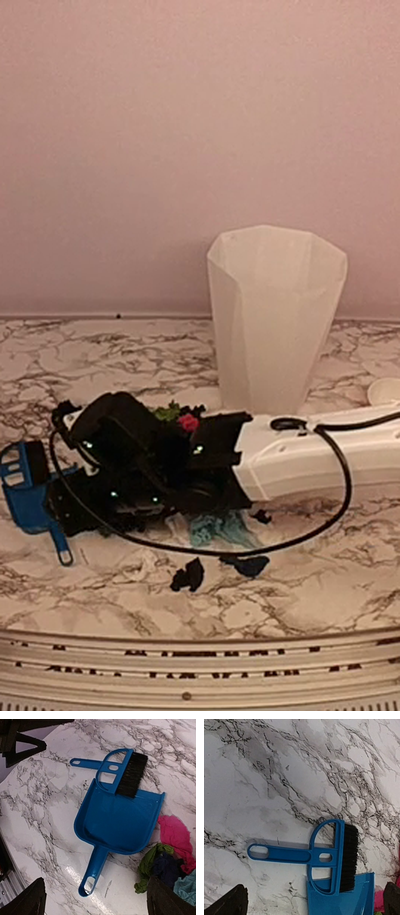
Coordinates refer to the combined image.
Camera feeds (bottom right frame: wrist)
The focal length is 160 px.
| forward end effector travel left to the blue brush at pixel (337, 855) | 106 millimeters |
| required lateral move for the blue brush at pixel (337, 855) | Right |
